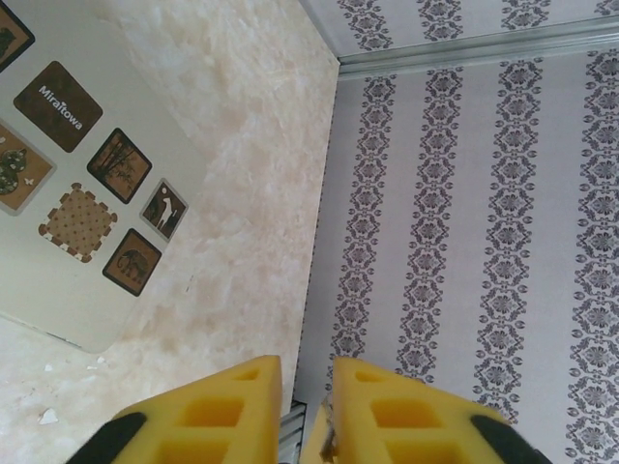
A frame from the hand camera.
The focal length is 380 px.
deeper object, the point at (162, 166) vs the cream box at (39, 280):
The point at (162, 166)
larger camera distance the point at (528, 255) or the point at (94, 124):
The point at (528, 255)
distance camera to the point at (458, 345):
26.2 inches
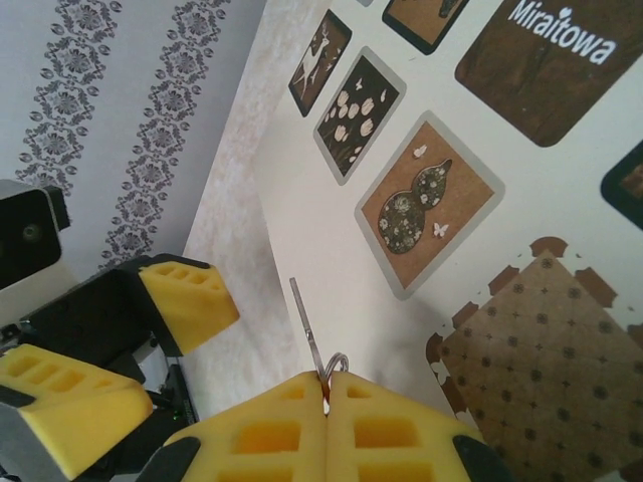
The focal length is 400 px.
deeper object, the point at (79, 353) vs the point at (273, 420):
The point at (79, 353)
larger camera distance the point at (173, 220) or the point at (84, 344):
The point at (173, 220)
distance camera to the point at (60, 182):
22.8 inches
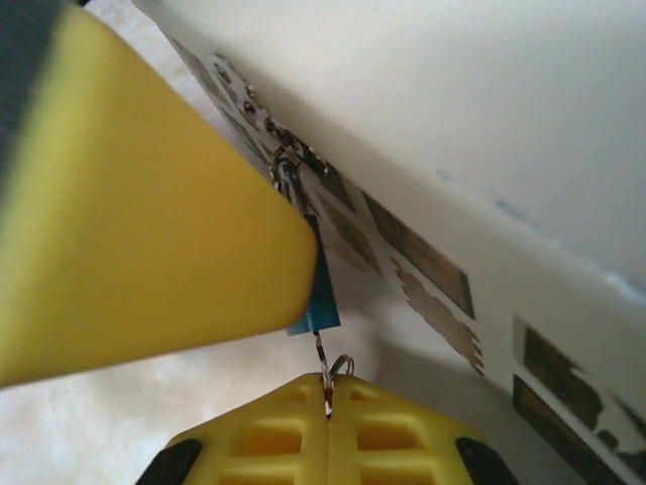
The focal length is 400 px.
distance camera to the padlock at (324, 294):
3.4 inches
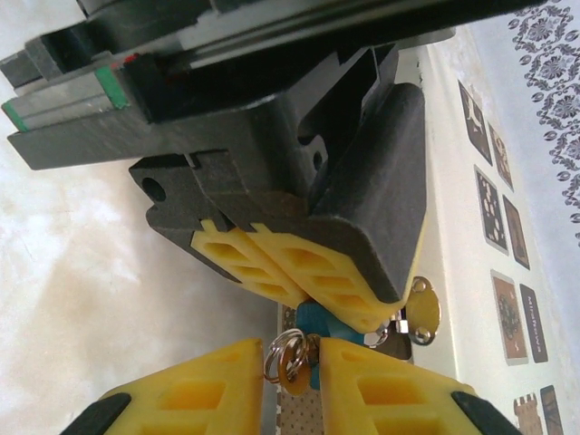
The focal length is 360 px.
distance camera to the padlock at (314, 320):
3.8 inches
